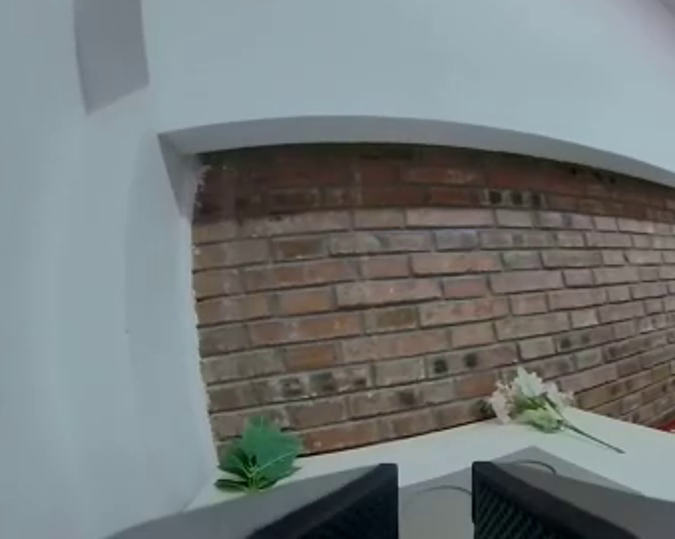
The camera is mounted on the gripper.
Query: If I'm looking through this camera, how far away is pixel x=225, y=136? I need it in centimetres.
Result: 62 centimetres
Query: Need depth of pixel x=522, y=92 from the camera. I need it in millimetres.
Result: 607 millimetres
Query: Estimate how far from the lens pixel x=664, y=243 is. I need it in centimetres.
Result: 69 centimetres
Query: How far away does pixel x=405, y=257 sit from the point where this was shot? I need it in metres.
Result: 0.67 metres
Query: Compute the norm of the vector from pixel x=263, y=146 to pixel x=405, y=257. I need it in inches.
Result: 17 inches
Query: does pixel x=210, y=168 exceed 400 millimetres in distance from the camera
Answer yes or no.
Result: Yes
